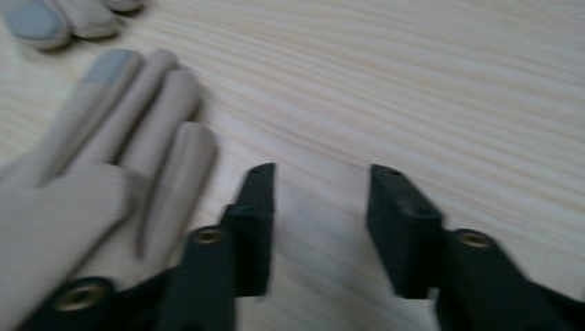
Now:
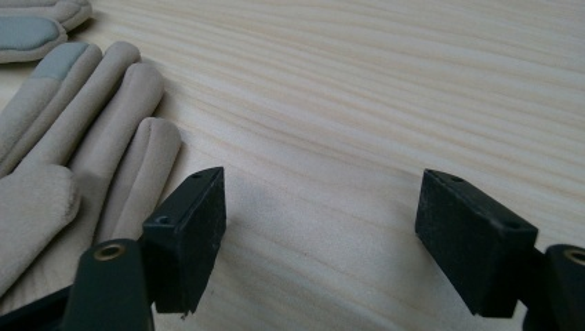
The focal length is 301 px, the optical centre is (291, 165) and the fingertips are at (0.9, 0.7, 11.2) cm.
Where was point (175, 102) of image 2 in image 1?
[210, 107]
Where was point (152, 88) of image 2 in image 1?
[189, 95]
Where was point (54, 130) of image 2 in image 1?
[104, 132]
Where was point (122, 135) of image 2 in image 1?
[163, 138]
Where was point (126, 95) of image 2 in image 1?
[166, 101]
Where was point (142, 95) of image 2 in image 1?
[181, 101]
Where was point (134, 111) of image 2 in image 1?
[174, 115]
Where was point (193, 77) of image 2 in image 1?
[227, 84]
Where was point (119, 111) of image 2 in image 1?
[160, 115]
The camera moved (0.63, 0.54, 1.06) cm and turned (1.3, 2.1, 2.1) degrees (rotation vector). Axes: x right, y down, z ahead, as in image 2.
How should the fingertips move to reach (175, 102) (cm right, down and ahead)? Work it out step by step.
Match in image 1: (210, 107)
Lens distortion: small
Without the rotation = (210, 107) rotated by (-1.3, -2.1, -2.1) degrees = (196, 117)
Shift in x = 196 - 175 = 21 px
Pixels from centre = 196 - 291 = -95 px
Depth = (focal length * move right - pixels from centre * move ahead) / shift = (301 * 0.63 - (-95) * 1.06) / 21 = (189.63 - (-100.7)) / 21 = 290.33 / 21 = 13.8 cm
Right of the camera = (x - centre x) * depth / focal length = (175 - 291) * 13.8 / 301 = -5.3 cm
Down from the camera = (y - centre y) * depth / focal length = (102 - 165) * 13.8 / 301 = -2.9 cm
Offset = (right, down, depth) - fingertips = (-5.3, -2.9, 13.8) - (0.9, 0.7, 11.2) = (-6.2, -3.6, 2.6) cm
If I closed now, would that point be between the fingertips? no
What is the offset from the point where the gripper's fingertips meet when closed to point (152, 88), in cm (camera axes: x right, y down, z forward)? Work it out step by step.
Match in image 1: (189, 95)
Lens distortion: small
Without the rotation = (189, 95) rotated by (-1.3, -2.1, -2.1) degrees = (175, 105)
Shift in x = 175 - 152 = 23 px
Pixels from centre = 175 - 291 = -116 px
Depth = (focal length * move right - pixels from centre * move ahead) / shift = (301 * 0.63 - (-116) * 1.06) / 23 = (189.63 - (-122.96)) / 23 = 312.59 / 23 = 13.6 cm
Right of the camera = (x - centre x) * depth / focal length = (152 - 291) * 13.6 / 301 = -6.3 cm
Down from the camera = (y - centre y) * depth / focal length = (88 - 165) * 13.6 / 301 = -3.5 cm
Offset = (right, down, depth) - fingertips = (-6.3, -3.5, 13.6) - (0.9, 0.7, 11.2) = (-7.2, -4.2, 2.4) cm
If I closed now, would that point be between the fingertips? no
